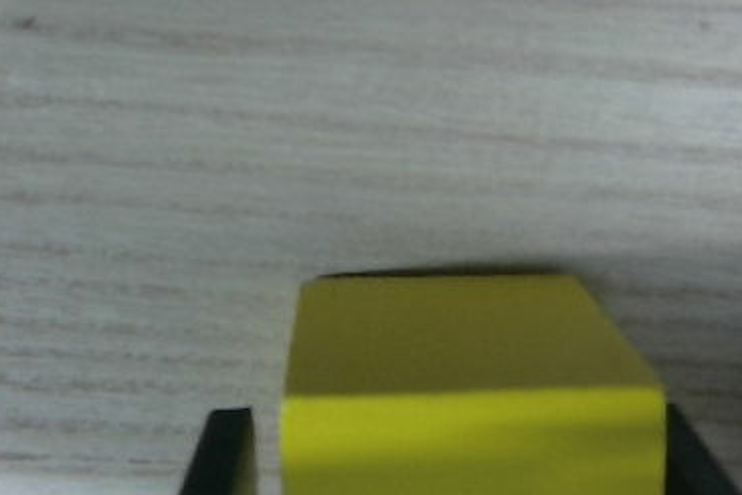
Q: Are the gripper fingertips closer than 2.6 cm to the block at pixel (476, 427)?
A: no
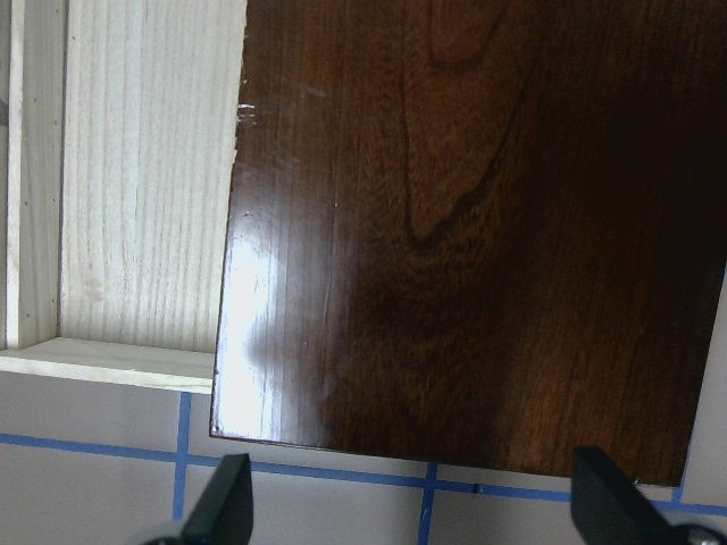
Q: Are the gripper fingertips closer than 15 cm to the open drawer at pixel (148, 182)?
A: no
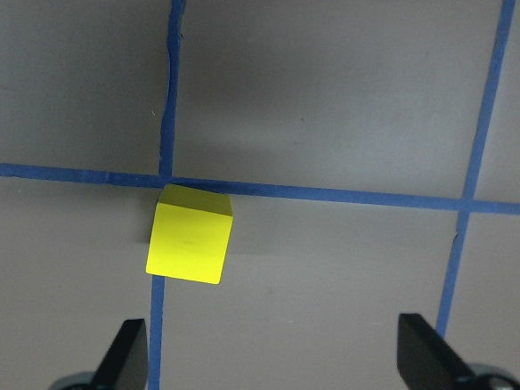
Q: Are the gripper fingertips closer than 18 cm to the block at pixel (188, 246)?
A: yes
